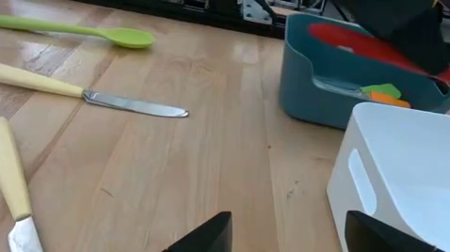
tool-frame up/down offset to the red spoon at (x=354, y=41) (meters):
0.064 up
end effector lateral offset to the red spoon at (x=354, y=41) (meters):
0.051 right
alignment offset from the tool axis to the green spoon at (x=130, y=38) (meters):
0.180 left, 0.077 up
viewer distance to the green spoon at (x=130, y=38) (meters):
0.397
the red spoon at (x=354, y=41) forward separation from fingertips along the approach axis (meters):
0.117
